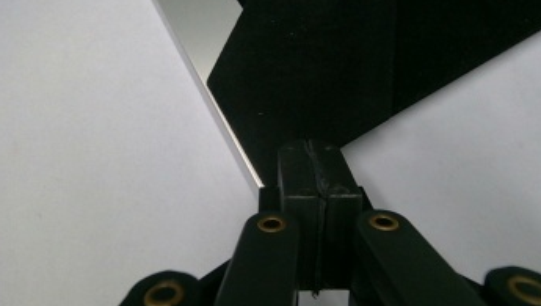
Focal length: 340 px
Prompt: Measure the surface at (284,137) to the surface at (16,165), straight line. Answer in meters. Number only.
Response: 0.112

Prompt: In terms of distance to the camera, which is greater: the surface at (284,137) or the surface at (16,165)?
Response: surface at (16,165)

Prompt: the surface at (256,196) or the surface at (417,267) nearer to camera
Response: surface at (417,267)

